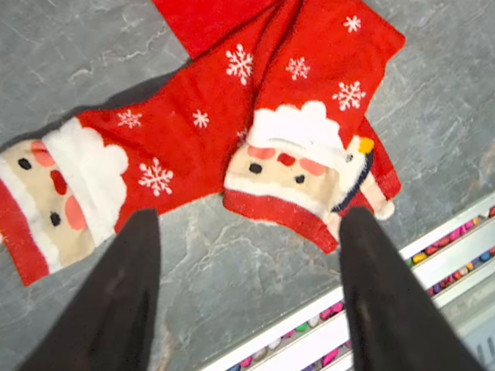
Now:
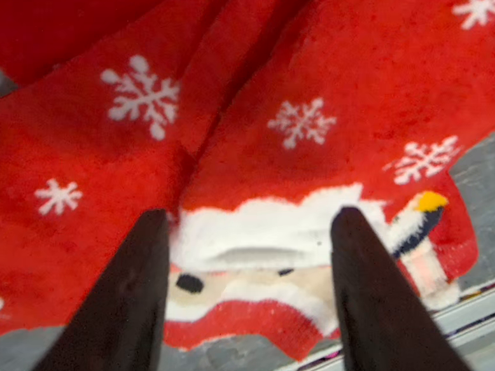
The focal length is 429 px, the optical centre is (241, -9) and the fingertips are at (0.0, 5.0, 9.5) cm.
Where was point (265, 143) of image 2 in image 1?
[285, 77]
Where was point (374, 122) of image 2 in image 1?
[325, 71]
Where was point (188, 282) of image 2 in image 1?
[255, 168]
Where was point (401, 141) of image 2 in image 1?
[337, 81]
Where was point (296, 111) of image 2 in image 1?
[295, 63]
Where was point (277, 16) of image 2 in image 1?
[285, 28]
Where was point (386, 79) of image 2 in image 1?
[326, 51]
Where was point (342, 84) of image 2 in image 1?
[310, 52]
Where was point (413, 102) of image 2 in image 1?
[338, 63]
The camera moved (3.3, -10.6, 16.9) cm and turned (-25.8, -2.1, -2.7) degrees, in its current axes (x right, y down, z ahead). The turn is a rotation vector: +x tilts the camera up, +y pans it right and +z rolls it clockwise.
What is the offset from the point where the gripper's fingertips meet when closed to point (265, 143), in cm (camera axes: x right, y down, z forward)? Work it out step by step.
In image 1: (285, 77)
Lens distortion: small
Corrected for the turn = (285, 77) rotated by (25.8, 2.1, 2.7) degrees = (302, -117)
Shift in y = -117 − 143 = -260 px
Pixels from centre = -117 − (-9) = -108 px
Depth = (focal length × move down − pixels from centre × move ahead) ÷ shift = (429 × (-10.6) − (-108) × 16.9) ÷ (-260) = (-4547.4 − (-1825.2)) ÷ (-260) = -2722.2 ÷ (-260) = 10.5 cm
Right of the camera ≈ 0.6 cm
Down from the camera ≈ 3.5 cm
From the fingertips = (right, down, depth) − fingertips = (0.6, 3.5, 10.5) − (0.0, 5.0, 9.5) = (0.6, -1.5, 1.0) cm
Between the fingers? no
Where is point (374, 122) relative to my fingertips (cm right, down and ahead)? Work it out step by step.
In image 1: (325, 71)
Lens distortion: small
Corrected for the turn = (325, 71) rotated by (25.8, 2.1, 2.7) degrees = (344, -121)
Shift in y = -121 − 122 = -243 px
Pixels from centre = -121 − (-9) = -112 px
Depth = (focal length × move down − pixels from centre × move ahead) ÷ shift = (429 × (-10.6) − (-112) × 16.9) ÷ (-243) = (-4547.4 − (-1892.8)) ÷ (-243) = -2654.6 ÷ (-243) = 10.9 cm
Right of the camera ≈ 3.4 cm
Down from the camera ≈ 3.1 cm
From the fingertips = (right, down, depth) − fingertips = (3.4, 3.1, 10.9) − (0.0, 5.0, 9.5) = (3.4, -1.9, 1.4) cm
Between the fingers? no
